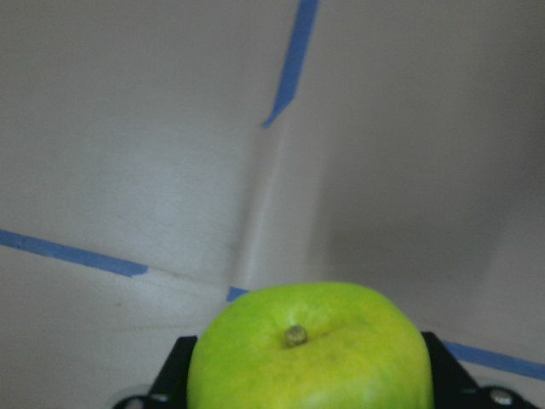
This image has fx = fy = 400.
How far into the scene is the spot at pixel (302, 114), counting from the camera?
20.9 centimetres.

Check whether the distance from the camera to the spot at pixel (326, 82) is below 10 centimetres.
No.

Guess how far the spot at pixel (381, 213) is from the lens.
21.5 centimetres.

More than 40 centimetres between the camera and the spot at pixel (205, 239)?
No.

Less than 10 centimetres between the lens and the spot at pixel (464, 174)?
No.

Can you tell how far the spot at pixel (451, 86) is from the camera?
19.8 centimetres.

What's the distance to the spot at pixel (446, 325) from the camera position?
22.3 centimetres.

